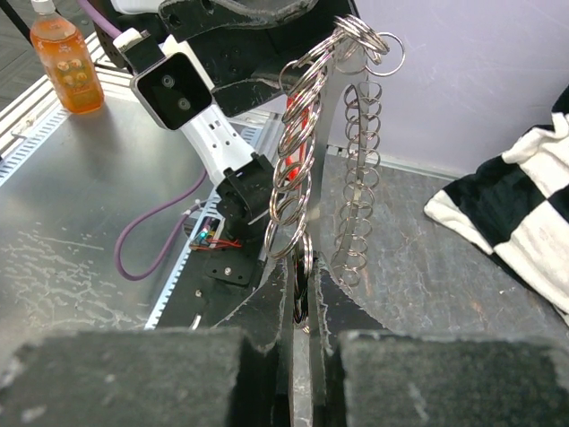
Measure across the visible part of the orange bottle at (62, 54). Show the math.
Physical span: about 8.0 cm
Edges: (43, 64), (85, 44)
Apparent span = sqrt((85 - 43)^2 + (64 - 44)^2) = 47 px
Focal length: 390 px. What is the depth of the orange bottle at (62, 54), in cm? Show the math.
Depth = focal length * physical span / apparent span = 390 * 8.0 / 47 = 66.4 cm
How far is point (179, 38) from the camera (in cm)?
22.5
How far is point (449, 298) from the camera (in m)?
0.601
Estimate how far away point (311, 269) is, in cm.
12.4
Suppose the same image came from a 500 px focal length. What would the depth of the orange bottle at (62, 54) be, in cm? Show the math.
Depth = focal length * physical span / apparent span = 500 * 8.0 / 47 = 85.1 cm
